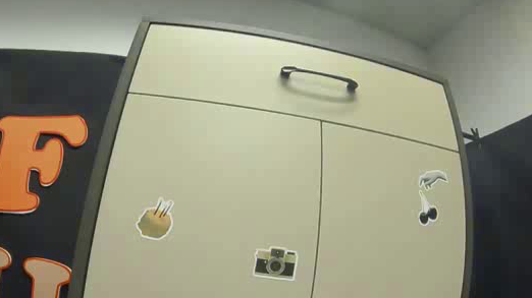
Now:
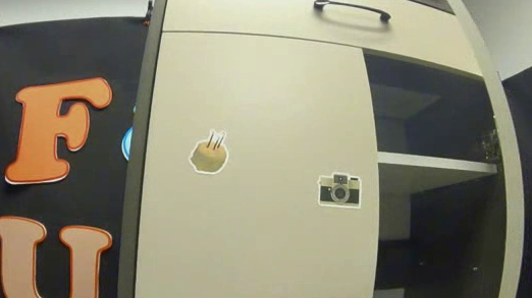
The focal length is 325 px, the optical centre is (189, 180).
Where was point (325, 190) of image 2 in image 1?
[261, 263]
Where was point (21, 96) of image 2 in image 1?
[2, 124]
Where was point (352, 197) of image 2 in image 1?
[287, 270]
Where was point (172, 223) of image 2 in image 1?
[116, 279]
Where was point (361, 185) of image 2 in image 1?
[297, 259]
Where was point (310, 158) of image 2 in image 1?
[251, 230]
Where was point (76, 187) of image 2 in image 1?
[43, 222]
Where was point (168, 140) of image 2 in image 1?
[118, 204]
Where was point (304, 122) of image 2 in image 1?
[249, 195]
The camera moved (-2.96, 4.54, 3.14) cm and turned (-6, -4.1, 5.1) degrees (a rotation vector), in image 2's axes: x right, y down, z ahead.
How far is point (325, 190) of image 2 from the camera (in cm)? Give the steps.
Same point in image 1: (261, 263)
Lens distortion: too large to triangulate
Estimated depth ~ 31.7 cm
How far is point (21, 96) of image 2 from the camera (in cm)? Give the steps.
Same point in image 1: (2, 124)
Lens distortion: too large to triangulate
Estimated depth ~ 79.3 cm
